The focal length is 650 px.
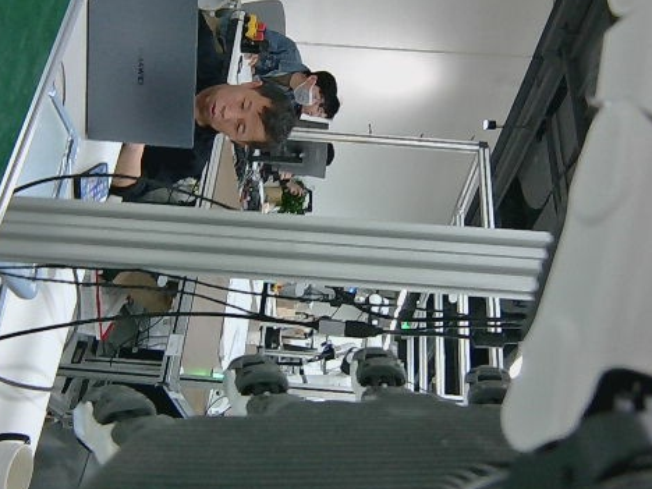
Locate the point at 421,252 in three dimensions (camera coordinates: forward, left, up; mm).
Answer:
(591, -87, -7)

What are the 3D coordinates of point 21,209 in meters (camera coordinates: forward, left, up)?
(0.618, 0.292, 0.034)

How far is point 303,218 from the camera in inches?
24.17

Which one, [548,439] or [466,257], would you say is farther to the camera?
[466,257]

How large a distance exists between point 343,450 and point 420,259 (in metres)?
0.510

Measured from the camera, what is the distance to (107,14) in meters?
1.271

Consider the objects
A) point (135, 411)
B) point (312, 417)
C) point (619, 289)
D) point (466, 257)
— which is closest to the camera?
point (619, 289)

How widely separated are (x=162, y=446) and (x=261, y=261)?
51.3cm

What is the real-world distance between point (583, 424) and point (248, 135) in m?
1.756

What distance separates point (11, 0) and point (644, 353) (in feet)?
1.647

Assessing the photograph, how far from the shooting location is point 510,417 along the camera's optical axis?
75 millimetres

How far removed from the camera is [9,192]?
1.573 feet

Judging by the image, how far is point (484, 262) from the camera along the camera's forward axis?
588mm

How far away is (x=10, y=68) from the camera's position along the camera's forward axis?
0.462 meters

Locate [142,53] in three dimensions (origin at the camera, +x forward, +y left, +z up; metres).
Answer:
(1.287, 0.368, 0.384)

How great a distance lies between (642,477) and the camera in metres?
0.062

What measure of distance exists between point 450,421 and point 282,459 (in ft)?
0.082

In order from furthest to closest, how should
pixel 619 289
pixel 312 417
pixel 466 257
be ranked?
pixel 466 257, pixel 312 417, pixel 619 289

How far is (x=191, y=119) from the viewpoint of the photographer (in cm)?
128.6

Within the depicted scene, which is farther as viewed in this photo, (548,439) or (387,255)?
(387,255)

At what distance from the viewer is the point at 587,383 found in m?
0.068

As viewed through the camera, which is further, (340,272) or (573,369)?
(340,272)
